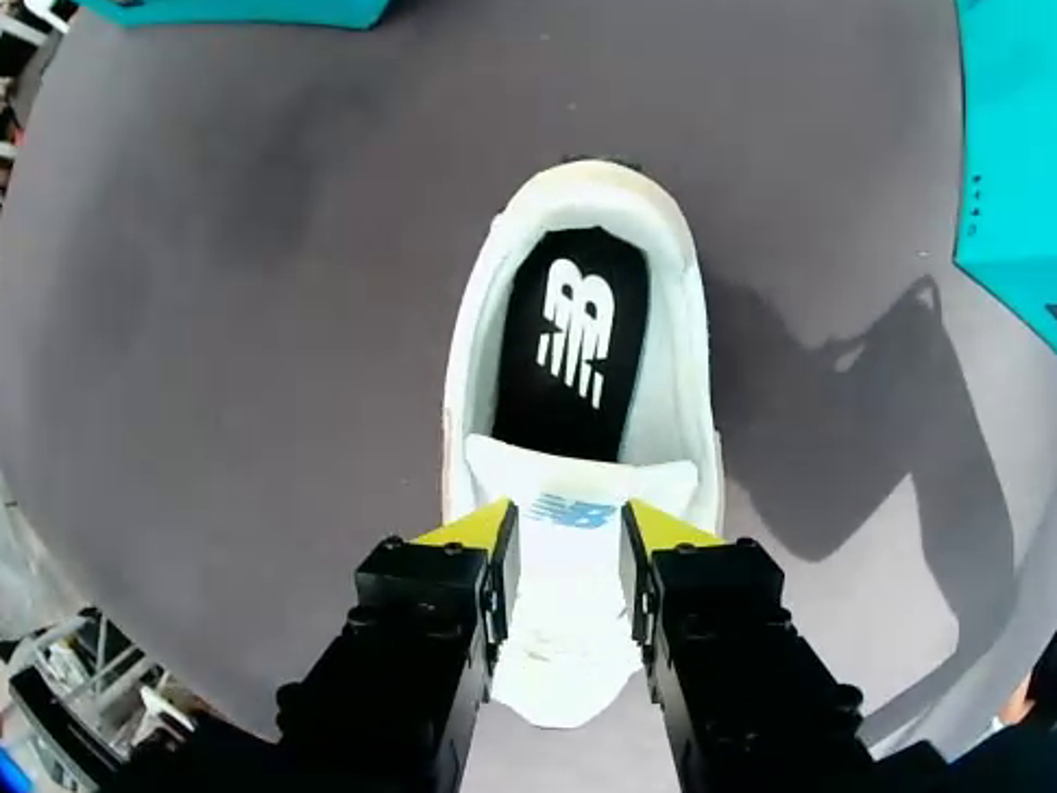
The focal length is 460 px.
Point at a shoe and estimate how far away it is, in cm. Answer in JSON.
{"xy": [576, 384], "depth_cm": 19.0}
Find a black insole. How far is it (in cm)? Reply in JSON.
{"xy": [576, 310], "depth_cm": 18.8}
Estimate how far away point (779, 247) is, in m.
0.232
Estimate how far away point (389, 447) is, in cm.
23.3
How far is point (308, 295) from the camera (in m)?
0.228
